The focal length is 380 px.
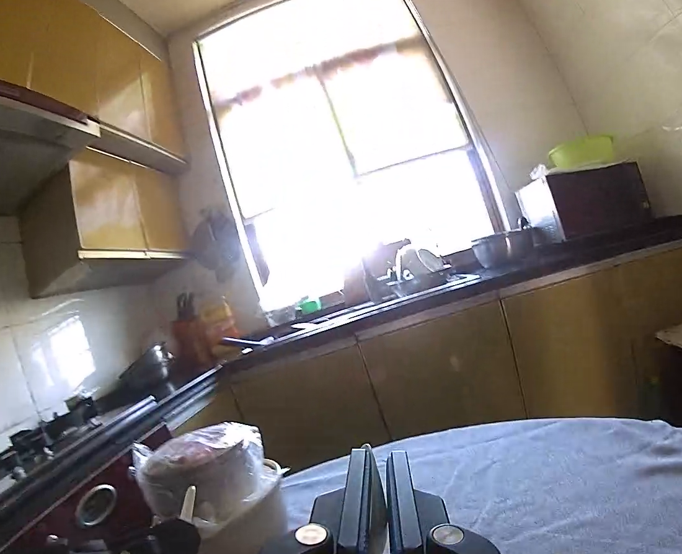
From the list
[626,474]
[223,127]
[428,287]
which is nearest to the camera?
[626,474]

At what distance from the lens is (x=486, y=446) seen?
0.464 m

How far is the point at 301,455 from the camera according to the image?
1092 millimetres

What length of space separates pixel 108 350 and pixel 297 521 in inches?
50.45

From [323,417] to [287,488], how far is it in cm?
56.2

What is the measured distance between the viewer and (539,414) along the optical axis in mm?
998

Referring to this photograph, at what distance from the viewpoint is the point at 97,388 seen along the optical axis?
1191mm

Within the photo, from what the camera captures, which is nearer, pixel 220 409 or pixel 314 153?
pixel 220 409

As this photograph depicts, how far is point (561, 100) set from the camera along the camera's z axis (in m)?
1.514

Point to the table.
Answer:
(615, 512)

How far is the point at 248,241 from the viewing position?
178.1cm

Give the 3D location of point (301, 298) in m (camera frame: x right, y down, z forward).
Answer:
(-0.183, 0.096, 1.747)

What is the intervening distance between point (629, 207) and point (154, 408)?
1643mm

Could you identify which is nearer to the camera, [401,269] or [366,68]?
[401,269]

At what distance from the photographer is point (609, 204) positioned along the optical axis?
3.708 feet

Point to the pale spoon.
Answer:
(377, 533)

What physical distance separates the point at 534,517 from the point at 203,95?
6.971 feet

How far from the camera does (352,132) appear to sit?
1.729 meters

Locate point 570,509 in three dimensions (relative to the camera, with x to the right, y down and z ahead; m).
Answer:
(0.226, 0.217, 0.271)
